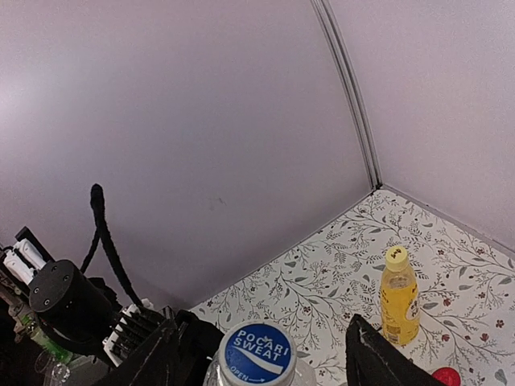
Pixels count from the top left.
(1) With x increasing toward the image's left edge, which of the yellow bottle seen at <398, 305> or the blue-white cap seen at <260, 354> has the larger x?
Options: the blue-white cap | the yellow bottle
Solution: the blue-white cap
(2) A helper must lay a rope straight from the camera to one object. Which requires the longest rope, the blue-white cap seen at <260, 354> or the yellow bottle seen at <398, 305>?
Options: the yellow bottle | the blue-white cap
Solution: the yellow bottle
(3) Suppose wrapping paper unrolled sideways across the frame reached the yellow bottle seen at <398, 305> first and the blue-white cap seen at <260, 354> second. Which edge, right or left, did it start at?
Options: right | left
Solution: right
